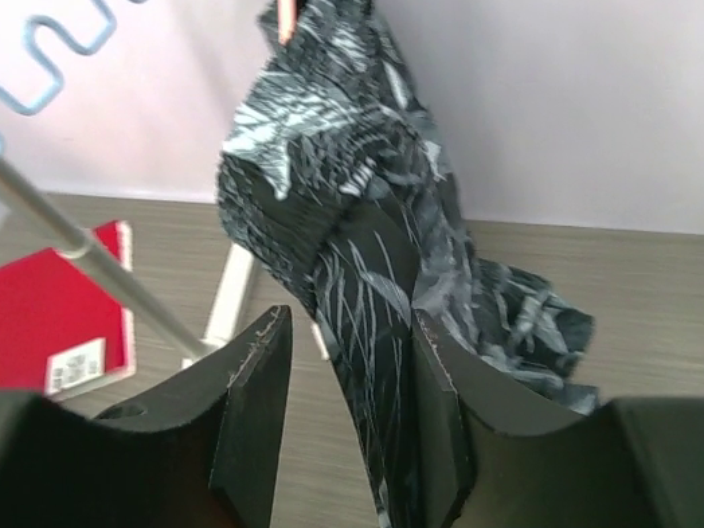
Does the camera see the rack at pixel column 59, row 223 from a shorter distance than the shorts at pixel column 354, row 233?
no

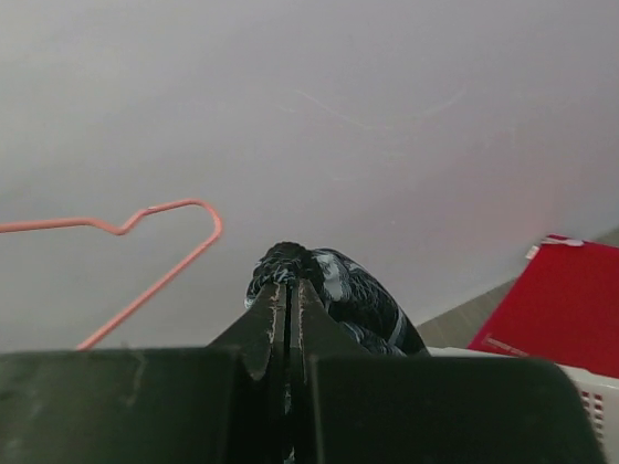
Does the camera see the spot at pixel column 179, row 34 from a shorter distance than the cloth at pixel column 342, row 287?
no

